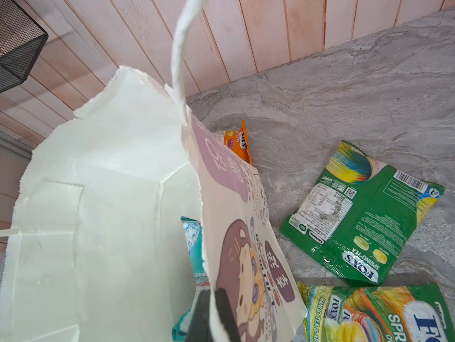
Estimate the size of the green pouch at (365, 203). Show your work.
Actual size ≈ 15.9 cm
Endpoints: (323, 266), (391, 166)
Size in pixels = √((391 − 323)² + (266 − 166)²) = 121 px
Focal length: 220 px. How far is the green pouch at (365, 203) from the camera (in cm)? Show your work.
Distance from the camera = focal length × actual size / size in pixels = 220 × 15.9 / 121 = 28.9 cm
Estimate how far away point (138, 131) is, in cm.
21.2
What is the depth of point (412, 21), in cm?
40.7
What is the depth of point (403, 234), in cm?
28.4
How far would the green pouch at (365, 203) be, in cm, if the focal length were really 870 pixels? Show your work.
Distance from the camera = focal length × actual size / size in pixels = 870 × 15.9 / 121 = 114.3 cm
